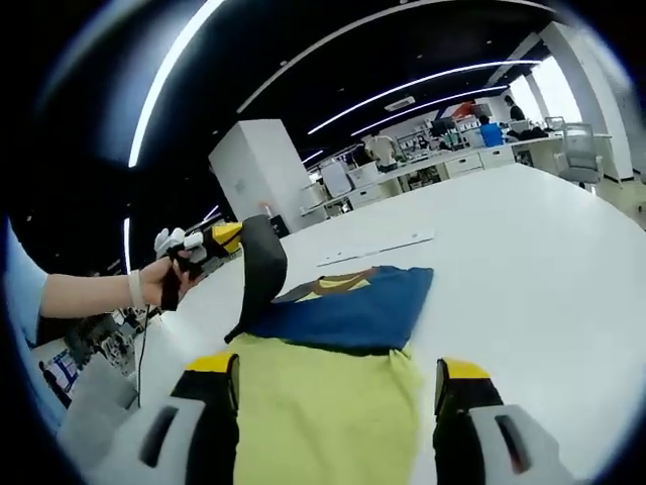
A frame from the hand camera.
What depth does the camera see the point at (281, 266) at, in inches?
~12.2in.
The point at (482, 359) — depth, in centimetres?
~13.3cm.
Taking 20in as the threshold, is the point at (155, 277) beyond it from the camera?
No.
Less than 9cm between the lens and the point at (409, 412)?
No.
